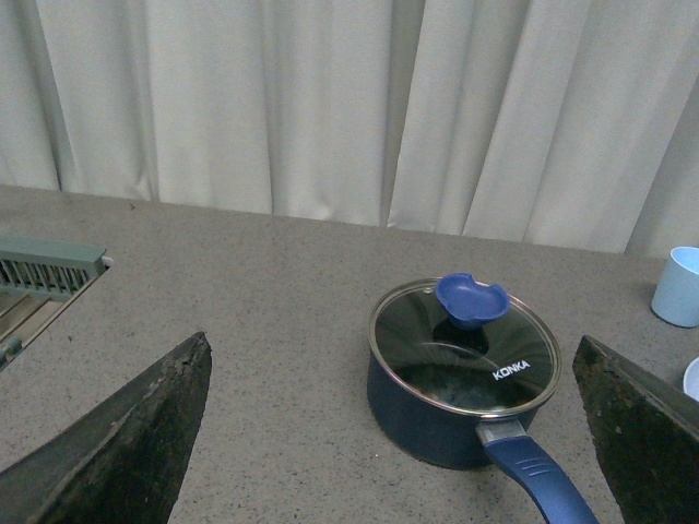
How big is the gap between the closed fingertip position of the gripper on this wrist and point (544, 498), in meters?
0.231

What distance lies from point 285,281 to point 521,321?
12.13 inches

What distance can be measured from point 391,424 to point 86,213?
61.8 centimetres

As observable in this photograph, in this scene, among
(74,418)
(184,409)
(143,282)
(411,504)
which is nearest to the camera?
(184,409)

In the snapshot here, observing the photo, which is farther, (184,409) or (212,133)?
(212,133)

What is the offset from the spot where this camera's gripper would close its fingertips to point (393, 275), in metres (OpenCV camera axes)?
(0.052, -0.009, 0.511)

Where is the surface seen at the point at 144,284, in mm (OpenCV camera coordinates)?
(-266, 20, 566)

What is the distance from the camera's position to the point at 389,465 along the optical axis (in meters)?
0.375

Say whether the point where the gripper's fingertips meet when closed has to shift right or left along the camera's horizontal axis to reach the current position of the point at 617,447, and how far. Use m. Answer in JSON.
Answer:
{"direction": "right", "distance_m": 0.042}

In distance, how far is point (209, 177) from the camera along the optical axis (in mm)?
718

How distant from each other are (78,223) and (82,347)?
11.83 inches

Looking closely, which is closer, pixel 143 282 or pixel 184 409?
pixel 184 409

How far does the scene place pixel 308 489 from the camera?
353 millimetres

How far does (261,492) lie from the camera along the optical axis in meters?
0.349

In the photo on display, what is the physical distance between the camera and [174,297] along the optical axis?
547 mm

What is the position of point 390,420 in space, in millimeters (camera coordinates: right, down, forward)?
(36, 132, 380)

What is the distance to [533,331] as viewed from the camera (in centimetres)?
39.5

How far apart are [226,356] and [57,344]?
18.8 cm

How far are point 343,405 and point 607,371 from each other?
1.174ft

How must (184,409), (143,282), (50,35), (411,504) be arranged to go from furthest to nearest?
(50,35), (143,282), (411,504), (184,409)

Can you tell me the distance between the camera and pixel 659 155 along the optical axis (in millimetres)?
620

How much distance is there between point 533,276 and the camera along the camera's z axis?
2.077ft

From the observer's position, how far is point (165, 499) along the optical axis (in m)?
0.081

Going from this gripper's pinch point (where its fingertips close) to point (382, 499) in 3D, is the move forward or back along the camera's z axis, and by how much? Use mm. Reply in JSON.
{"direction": "forward", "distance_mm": 249}

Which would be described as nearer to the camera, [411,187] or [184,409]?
[184,409]

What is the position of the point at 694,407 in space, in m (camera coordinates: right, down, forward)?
(0.059, 0.024, 0.074)
